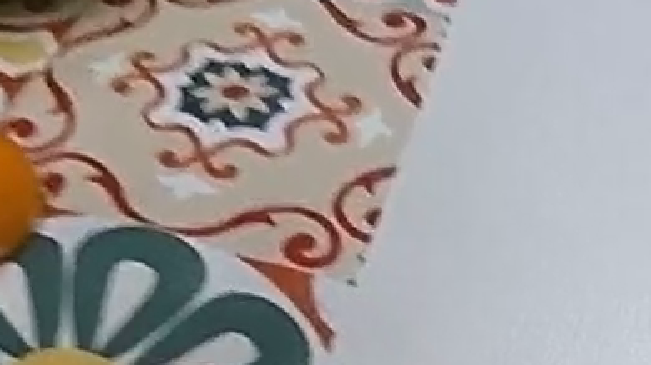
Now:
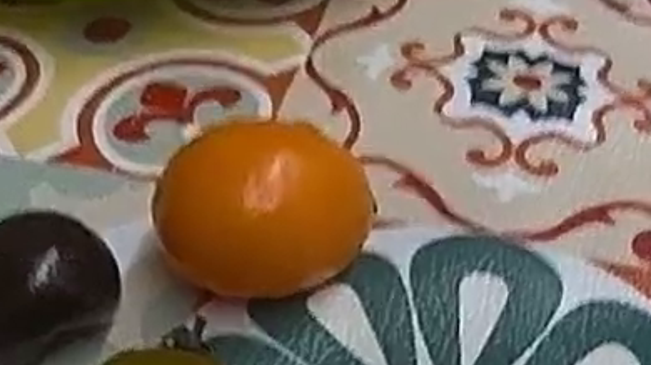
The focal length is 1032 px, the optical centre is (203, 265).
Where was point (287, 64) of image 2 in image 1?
[29, 67]
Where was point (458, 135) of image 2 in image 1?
[156, 138]
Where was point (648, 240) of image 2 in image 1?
[300, 242]
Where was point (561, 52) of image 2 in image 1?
[279, 65]
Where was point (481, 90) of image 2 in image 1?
[189, 98]
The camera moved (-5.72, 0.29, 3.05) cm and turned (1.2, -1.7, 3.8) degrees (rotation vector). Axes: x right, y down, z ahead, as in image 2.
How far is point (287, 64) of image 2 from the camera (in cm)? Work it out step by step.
In image 1: (29, 67)
Lens distortion: small
Without the rotation = (29, 67) rotated by (-1.2, 1.7, -3.8) degrees = (49, 101)
Shift in x = 49 - 287 = -238 px
Pixels from centre = 49 - 203 = -154 px
Depth = (focal length × move right - pixels from centre × move ahead) / shift = (1032 × (-5.72) - (-154) × 3.05) / (-238) = (-5903.04 - (-469.7)) / (-238) = -5433.34 / (-238) = 22.8 cm
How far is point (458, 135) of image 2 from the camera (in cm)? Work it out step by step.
In image 1: (156, 138)
Lens distortion: too large to triangulate
Estimated depth ≈ 20.4 cm
